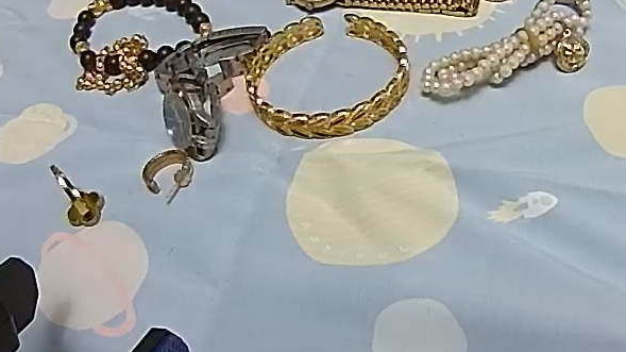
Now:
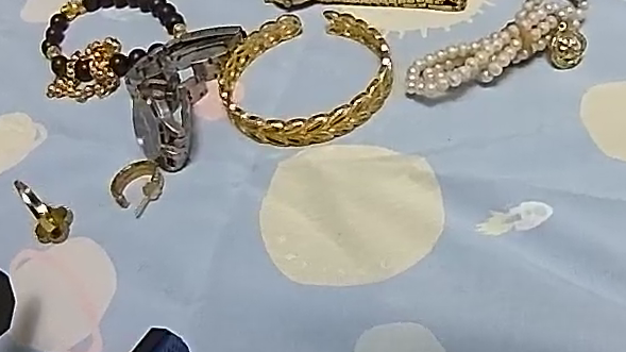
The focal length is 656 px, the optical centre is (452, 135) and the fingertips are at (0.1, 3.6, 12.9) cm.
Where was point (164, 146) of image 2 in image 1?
[195, 136]
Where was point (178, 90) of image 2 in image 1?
[206, 85]
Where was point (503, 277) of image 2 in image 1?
[511, 261]
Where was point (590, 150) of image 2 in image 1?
[592, 147]
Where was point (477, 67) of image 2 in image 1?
[489, 69]
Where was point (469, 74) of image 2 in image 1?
[481, 76]
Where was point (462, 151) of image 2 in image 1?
[474, 146]
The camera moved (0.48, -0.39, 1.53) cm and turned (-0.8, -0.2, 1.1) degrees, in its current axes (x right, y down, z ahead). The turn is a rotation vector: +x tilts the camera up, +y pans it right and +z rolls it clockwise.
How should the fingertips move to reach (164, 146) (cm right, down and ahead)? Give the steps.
Same point in image 1: (195, 136)
Lens distortion: too large to triangulate
Depth ≈ 19.2 cm
Right of the camera ≈ -9.0 cm
Down from the camera ≈ 0.3 cm
From the fingertips = (right, down, depth) - fingertips = (-9.0, 0.3, 19.2) - (0.1, 3.6, 12.9) = (-9.1, -3.3, 6.3) cm
Between the fingers? no
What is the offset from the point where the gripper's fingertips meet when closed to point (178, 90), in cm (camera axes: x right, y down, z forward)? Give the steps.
Same point in image 1: (206, 85)
Lens distortion: too large to triangulate
Depth ≈ 20.6 cm
Right of the camera ≈ -9.2 cm
Down from the camera ≈ -1.5 cm
From the fingertips = (right, down, depth) - fingertips = (-9.2, -1.5, 20.6) - (0.1, 3.6, 12.9) = (-9.3, -5.1, 7.7) cm
Between the fingers? no
